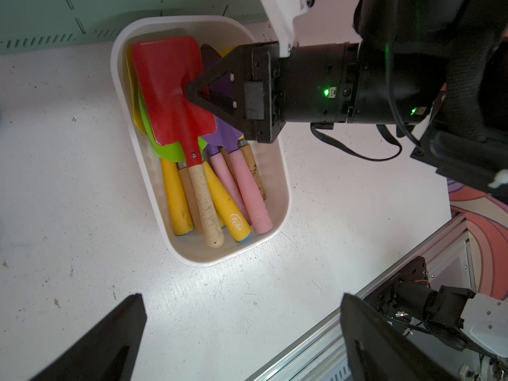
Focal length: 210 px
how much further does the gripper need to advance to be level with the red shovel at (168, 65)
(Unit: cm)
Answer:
18.3
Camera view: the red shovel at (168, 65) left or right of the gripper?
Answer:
left
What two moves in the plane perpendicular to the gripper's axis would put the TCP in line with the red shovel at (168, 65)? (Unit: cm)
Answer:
left: 7.3 / up: 9.4
